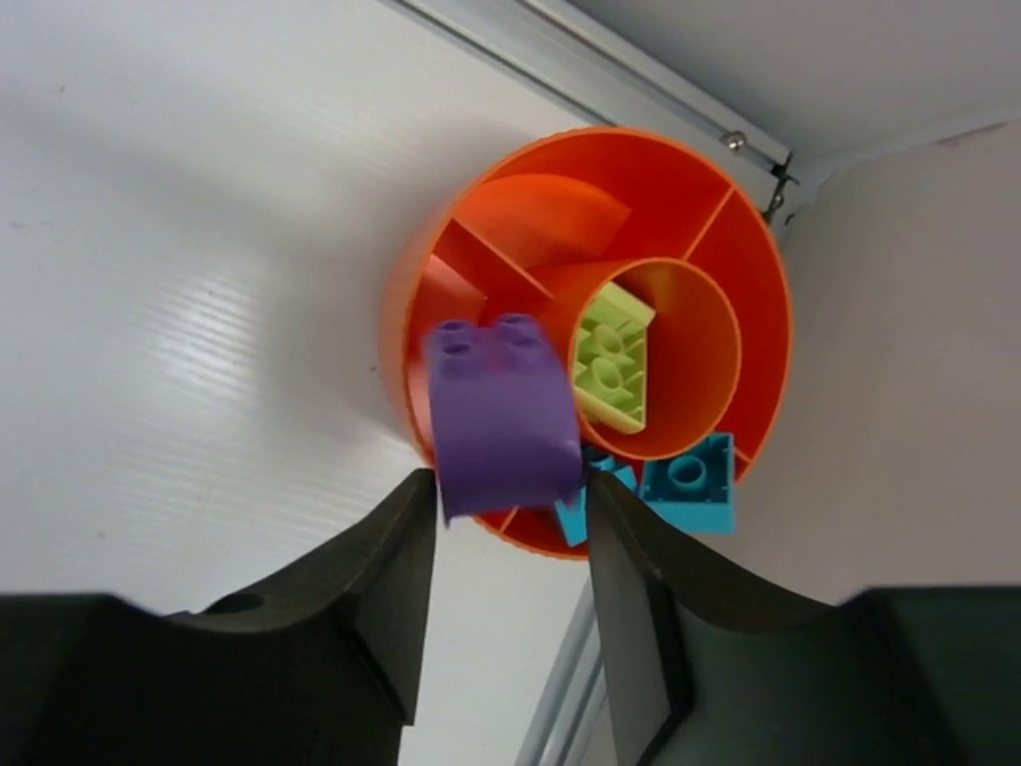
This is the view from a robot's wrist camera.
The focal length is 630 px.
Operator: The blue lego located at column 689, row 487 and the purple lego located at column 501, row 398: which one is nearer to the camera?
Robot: purple lego
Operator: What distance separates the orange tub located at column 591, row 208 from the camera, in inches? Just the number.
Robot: 11
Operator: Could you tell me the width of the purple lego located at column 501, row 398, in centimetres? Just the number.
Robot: 3
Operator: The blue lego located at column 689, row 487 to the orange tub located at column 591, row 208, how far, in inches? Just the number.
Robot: 5
